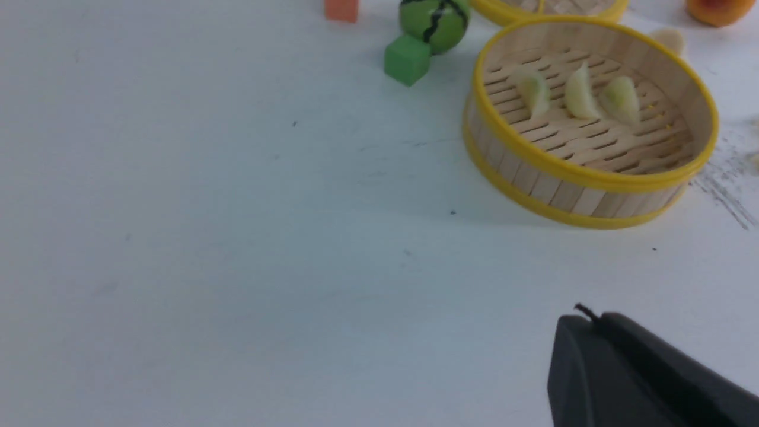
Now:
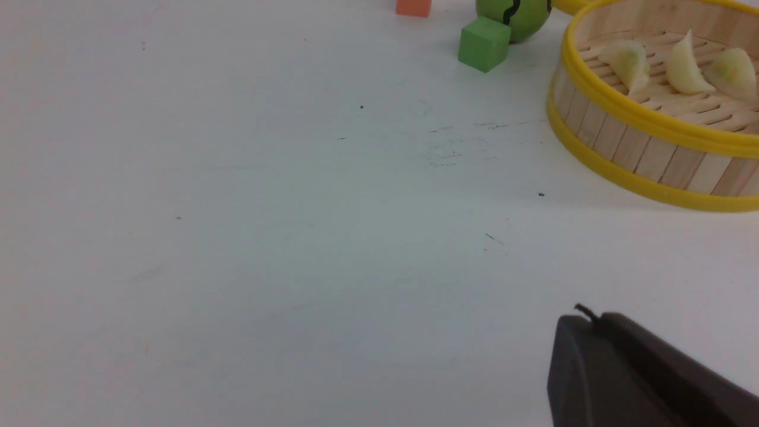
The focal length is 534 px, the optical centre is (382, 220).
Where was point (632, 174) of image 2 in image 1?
[528, 197]
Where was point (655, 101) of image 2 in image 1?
[552, 126]
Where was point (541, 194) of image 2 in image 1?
[452, 212]
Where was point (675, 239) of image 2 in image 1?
[559, 256]
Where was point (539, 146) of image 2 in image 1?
[453, 166]
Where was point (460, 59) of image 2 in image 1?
[386, 72]
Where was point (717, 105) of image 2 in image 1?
[606, 130]
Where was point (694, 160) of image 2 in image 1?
[575, 190]
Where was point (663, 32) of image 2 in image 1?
[568, 50]
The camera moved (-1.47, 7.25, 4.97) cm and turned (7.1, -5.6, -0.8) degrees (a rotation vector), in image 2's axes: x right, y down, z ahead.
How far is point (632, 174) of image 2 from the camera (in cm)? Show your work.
In image 1: (528, 197)
Lens distortion: small
Without the rotation = (528, 197) rotated by (-7.1, 5.6, 0.8) degrees = (586, 266)
Parallax in y = 266 - 174 = 92 px
Pixels from centre = 266 - 220 = 46 px
Depth = (focal length * move down - pixels from centre * move ahead) / parallax = (534 * 7.25 - 46 * 4.97) / 92 = (3871.5 - 228.62) / 92 = 3642.88 / 92 = 39.6 cm
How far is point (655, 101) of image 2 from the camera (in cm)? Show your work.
In image 1: (552, 126)
Lens distortion: small
Without the rotation = (552, 126) rotated by (-7.1, 5.6, 0.8) degrees = (610, 194)
Parallax in y = 194 - 101 = 93 px
Pixels from centre = 194 - 220 = -26 px
Depth = (focal length * move down - pixels from centre * move ahead) / parallax = (534 * 7.25 - (-26) * 4.97) / 93 = (3871.5 - (-129.22)) / 93 = 4000.72 / 93 = 43.0 cm
